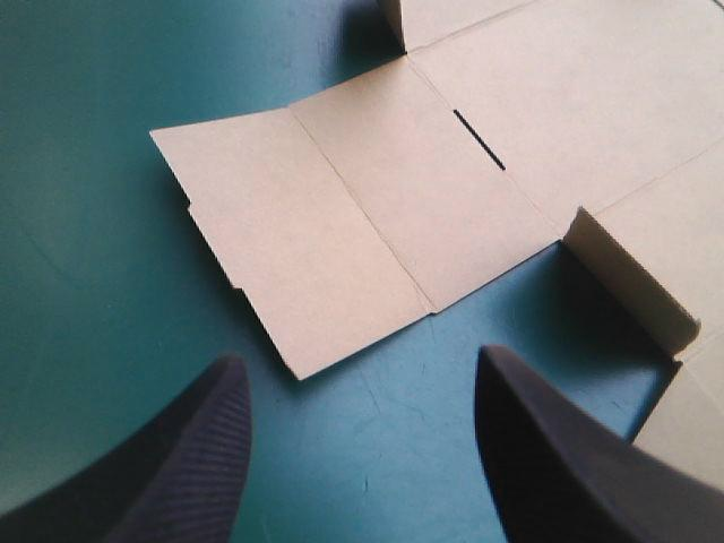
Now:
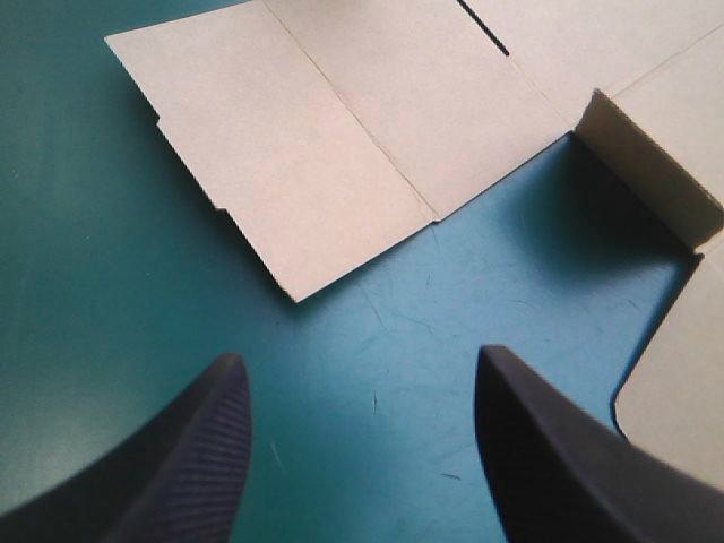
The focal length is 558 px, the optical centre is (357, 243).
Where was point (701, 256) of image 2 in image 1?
[680, 363]
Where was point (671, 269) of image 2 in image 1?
[652, 374]
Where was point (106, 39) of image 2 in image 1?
[151, 133]
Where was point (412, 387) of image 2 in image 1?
[403, 473]
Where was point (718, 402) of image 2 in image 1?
hidden
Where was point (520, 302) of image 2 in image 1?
hidden
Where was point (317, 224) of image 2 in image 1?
[323, 308]
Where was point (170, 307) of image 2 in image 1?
[178, 377]
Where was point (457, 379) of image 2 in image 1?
[447, 468]
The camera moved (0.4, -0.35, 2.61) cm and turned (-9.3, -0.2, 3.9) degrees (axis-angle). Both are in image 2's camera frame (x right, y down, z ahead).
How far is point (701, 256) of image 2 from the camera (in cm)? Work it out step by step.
Match in image 1: (680, 363)
Lens distortion: small
Corrected for the turn = (680, 363) rotated by (9.3, 0.2, -3.9) degrees = (681, 249)
Shift in x = 681 − 701 = -20 px
Pixels from centre = 681 − 357 = 324 px
Depth = (focal length × move right − pixels from centre × move ahead) / shift = (558 × 0.4 − 324 × 2.61) / (-20) = (223.2 − 845.64) / (-20) = -622.44 / (-20) = 31.1 cm
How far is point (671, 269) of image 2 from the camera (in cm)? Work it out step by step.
Match in image 1: (652, 374)
Lens distortion: small
Corrected for the turn = (652, 374) rotated by (9.3, 0.2, -3.9) degrees = (653, 262)
Shift in x = 653 − 671 = -18 px
Pixels from centre = 653 − 357 = 296 px
Depth = (focal length × move right − pixels from centre × move ahead) / shift = (558 × 0.4 − 296 × 2.61) / (-18) = (223.2 − 772.56) / (-18) = -549.36 / (-18) = 30.5 cm
